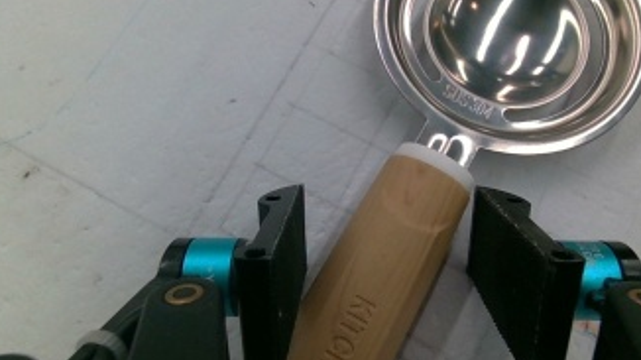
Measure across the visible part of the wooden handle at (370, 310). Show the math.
True size ≈ 2.3 cm
Edge pixels: (315, 280), (408, 332)
Apparent size = sqrt((408 - 315)^2 + (332 - 280)^2) = 107 px
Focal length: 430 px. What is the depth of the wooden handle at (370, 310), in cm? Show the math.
Depth = focal length * true size / apparent size = 430 * 2.3 / 107 = 9.2 cm
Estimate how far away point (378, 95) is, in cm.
12.2
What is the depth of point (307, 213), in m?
0.113
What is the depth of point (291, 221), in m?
0.082
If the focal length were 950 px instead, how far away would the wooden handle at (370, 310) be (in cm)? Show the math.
Depth = focal length * true size / apparent size = 950 * 2.3 / 107 = 20.4 cm
